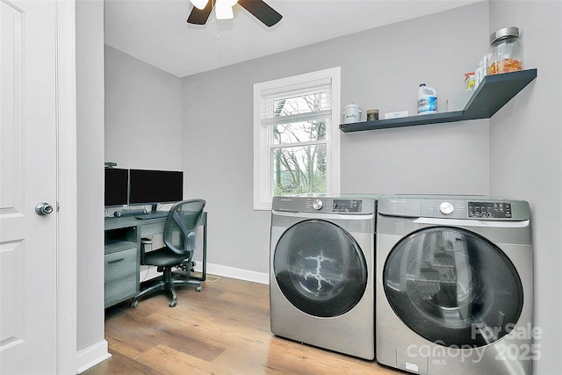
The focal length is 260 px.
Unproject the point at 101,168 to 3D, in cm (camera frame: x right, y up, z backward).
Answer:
(-112, 12, -164)

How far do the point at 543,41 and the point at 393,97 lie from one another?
1237 mm

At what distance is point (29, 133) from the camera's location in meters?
1.30

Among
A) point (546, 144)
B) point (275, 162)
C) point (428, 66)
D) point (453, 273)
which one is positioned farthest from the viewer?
point (275, 162)

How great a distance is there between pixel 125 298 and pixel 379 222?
6.98 ft

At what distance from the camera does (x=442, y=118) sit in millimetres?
2096

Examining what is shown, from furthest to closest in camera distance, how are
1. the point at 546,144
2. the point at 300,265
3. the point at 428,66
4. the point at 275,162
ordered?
the point at 275,162 → the point at 428,66 → the point at 300,265 → the point at 546,144

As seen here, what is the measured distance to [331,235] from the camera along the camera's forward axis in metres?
1.66

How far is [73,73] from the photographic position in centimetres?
144

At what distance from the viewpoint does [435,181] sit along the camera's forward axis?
223 cm

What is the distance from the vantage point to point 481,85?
1411 millimetres

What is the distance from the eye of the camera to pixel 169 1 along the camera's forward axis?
2.08 m

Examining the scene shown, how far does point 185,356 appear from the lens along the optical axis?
1.67 metres

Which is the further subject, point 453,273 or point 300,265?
point 300,265

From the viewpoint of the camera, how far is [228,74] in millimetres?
3193

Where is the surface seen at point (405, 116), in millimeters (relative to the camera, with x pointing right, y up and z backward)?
(1056, 604, -2234)

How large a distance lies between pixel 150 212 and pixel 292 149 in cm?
169

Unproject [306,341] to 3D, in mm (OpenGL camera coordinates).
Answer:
(166, -1020, -1745)

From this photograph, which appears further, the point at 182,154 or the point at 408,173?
the point at 182,154

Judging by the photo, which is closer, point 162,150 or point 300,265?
point 300,265

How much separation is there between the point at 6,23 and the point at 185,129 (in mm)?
2260

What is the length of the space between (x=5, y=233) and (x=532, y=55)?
8.56 ft

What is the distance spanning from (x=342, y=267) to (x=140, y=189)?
7.26 ft
